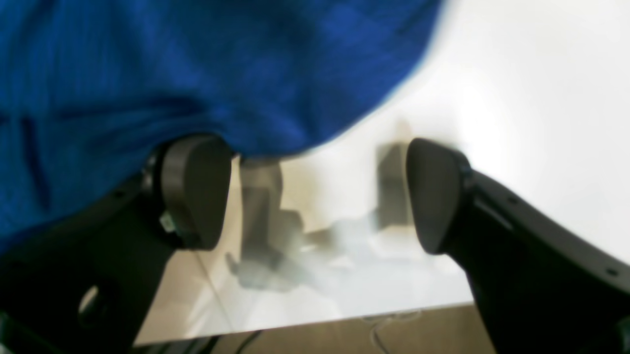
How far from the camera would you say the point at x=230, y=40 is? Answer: 5.3 inches
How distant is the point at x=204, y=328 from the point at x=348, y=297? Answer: 3.9 inches
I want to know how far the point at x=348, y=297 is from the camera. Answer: 6.2 inches
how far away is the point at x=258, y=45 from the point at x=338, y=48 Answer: 1.6 inches
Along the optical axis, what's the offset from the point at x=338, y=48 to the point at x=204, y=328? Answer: 1.8 inches
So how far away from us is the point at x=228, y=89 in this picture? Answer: 5.4 inches
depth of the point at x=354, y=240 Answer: 5.9 inches
